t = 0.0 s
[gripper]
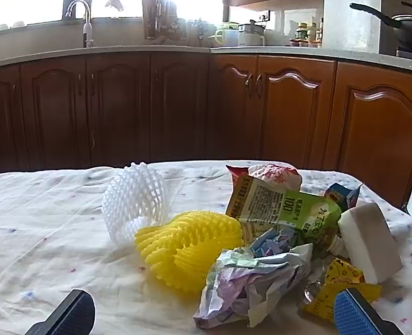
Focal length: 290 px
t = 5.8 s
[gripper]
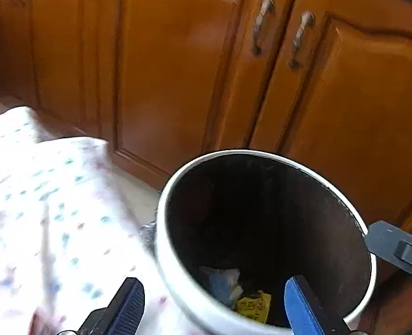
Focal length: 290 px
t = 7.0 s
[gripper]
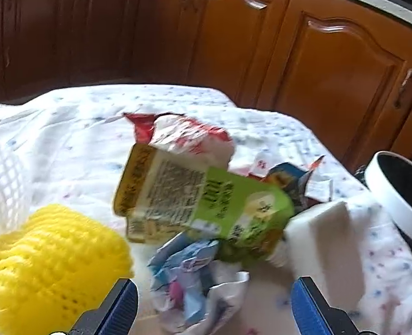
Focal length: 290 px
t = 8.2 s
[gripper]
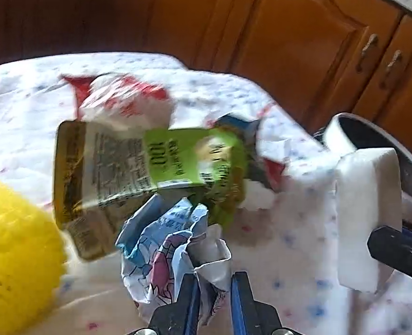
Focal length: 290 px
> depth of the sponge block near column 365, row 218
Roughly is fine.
15 centimetres
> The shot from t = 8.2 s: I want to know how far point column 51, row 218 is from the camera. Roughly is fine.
13 centimetres
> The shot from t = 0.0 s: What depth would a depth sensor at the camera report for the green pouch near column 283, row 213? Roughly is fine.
30 centimetres
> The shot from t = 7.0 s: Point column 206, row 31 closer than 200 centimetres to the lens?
Yes
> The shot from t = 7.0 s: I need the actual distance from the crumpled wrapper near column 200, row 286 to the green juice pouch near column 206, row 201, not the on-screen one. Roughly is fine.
6 centimetres
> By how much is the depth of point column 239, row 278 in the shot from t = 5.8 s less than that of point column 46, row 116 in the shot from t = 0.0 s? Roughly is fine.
95 centimetres
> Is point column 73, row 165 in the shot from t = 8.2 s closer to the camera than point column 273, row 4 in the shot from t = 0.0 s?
Yes
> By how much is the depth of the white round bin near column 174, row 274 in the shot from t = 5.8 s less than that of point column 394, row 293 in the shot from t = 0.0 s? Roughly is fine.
4 centimetres
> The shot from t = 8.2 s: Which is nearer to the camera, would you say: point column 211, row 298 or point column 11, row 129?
Point column 211, row 298
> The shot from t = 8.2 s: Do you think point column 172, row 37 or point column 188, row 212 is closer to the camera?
Point column 188, row 212
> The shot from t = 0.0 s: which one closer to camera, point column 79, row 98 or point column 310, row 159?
Point column 310, row 159
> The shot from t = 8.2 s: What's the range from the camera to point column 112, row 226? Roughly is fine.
14 centimetres
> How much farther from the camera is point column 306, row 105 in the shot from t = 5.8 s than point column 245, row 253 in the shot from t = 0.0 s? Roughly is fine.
30 centimetres
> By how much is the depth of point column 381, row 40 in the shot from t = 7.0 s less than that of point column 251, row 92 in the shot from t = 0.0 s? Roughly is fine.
76 centimetres
